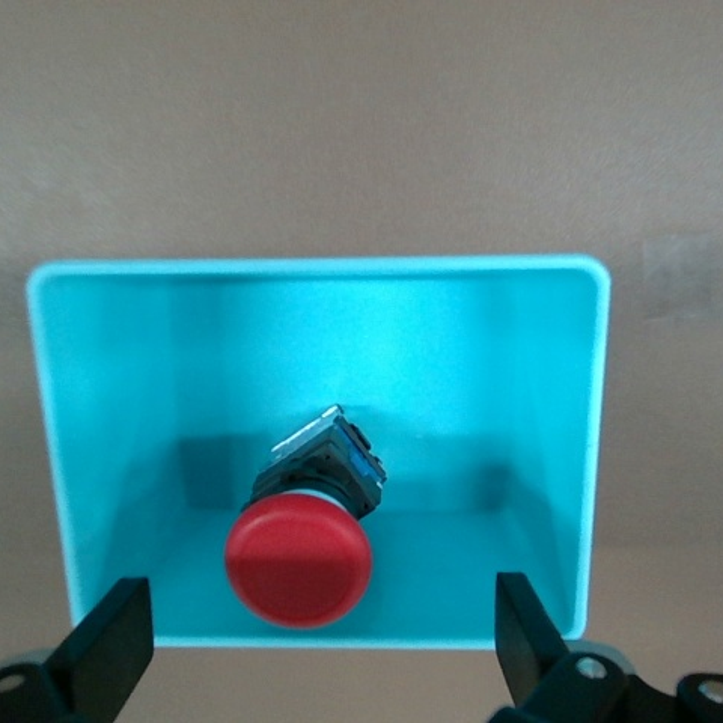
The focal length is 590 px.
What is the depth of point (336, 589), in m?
0.148
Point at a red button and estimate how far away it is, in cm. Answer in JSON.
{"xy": [295, 550], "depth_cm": 14.5}
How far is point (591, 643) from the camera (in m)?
0.233
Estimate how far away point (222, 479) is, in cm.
22.6
